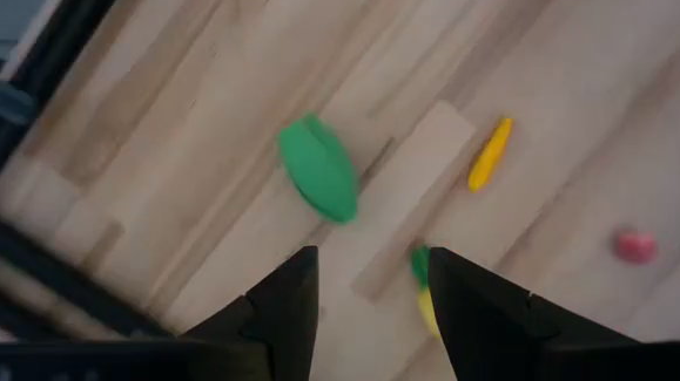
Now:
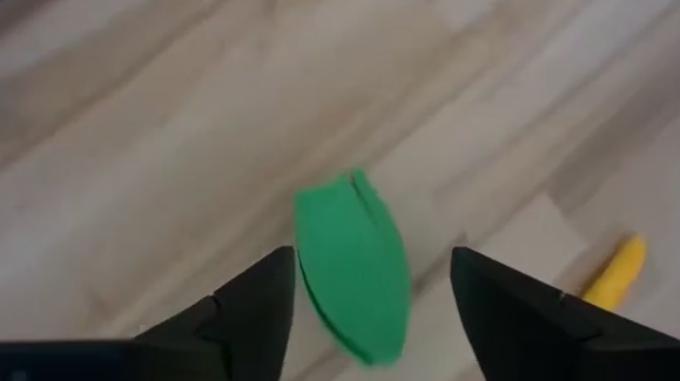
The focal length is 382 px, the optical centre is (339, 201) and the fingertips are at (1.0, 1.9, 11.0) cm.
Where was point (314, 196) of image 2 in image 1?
[289, 136]
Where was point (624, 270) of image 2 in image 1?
[497, 141]
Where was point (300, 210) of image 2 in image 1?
[283, 146]
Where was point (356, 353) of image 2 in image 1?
[334, 219]
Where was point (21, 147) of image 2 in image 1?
[122, 138]
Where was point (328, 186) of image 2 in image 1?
[296, 129]
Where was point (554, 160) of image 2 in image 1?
[445, 75]
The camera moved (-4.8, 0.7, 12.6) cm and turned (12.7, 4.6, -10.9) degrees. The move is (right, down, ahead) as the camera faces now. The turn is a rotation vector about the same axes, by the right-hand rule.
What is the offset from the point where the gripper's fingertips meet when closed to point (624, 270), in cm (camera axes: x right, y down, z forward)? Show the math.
Match in image 1: (497, 141)
Lens distortion: small
Without the rotation = (497, 141) rotated by (-12.7, -4.6, 10.9) degrees = (462, 253)
Disparity in x = 462 - 624 = -162 px
Pixels from centre = 462 - 339 = 123 px
Depth = (focal length × move right - pixels from centre × move ahead) / disparity = (382 × (-4.8) - 123 × 12.6) / (-162) = (-1833.6 - 1549.8) / (-162) = -3383.4 / (-162) = 20.9 cm
Right of the camera ≈ 15.8 cm
Down from the camera ≈ 3.8 cm
From the fingertips = (right, down, depth) - fingertips = (15.8, 3.8, 20.9) - (1.0, 1.9, 11.0) = (14.8, 1.9, 9.9) cm
Between the fingers? no
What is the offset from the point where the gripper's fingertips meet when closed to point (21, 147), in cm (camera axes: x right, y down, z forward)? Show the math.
Match in image 1: (122, 138)
Lens distortion: small
Without the rotation = (122, 138) rotated by (-12.7, -4.6, 10.9) degrees = (94, 178)
Disparity in x = 94 - 21 = 73 px
Pixels from centre = 94 - 339 = -245 px
Depth = (focal length × move right - pixels from centre × move ahead) / disparity = (382 × (-4.8) - (-245) × 12.6) / 73 = (-1833.6 - (-3087)) / 73 = 1253.4 / 73 = 17.2 cm
Right of the camera ≈ -14.5 cm
Down from the camera ≈ -2.5 cm
From the fingertips = (right, down, depth) - fingertips = (-14.5, -2.5, 17.2) - (1.0, 1.9, 11.0) = (-15.5, -4.4, 6.2) cm
Between the fingers? no
